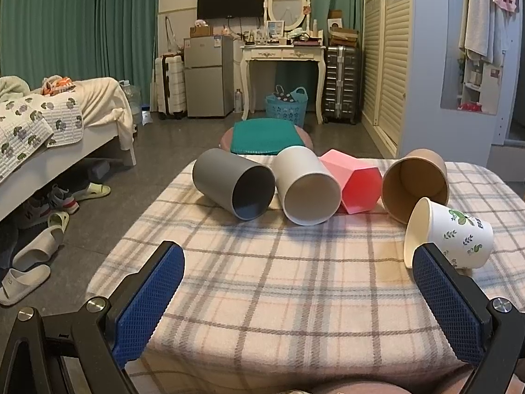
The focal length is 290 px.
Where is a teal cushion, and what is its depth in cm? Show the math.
Position in the image: (255, 136)
Endpoints: (232, 136), (299, 136)
Apparent size = 299 - 232 = 67 px
True size ≈ 18.6 cm
Depth = focal length · true size / apparent size = 290 · 18.6 / 67 = 80.5 cm
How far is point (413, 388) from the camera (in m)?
0.18
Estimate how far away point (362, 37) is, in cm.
263.4
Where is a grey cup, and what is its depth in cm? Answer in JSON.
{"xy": [213, 171], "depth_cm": 34.6}
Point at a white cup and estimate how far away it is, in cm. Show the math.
Position in the image: (309, 190)
Endpoints: (278, 193), (332, 176)
Apparent size = √((332 - 278)² + (193 - 176)²) = 57 px
True size ≈ 6.5 cm
Depth = focal length · true size / apparent size = 290 · 6.5 / 57 = 33.1 cm
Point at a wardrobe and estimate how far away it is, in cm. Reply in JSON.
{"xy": [396, 81], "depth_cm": 163.8}
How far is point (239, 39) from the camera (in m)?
2.73
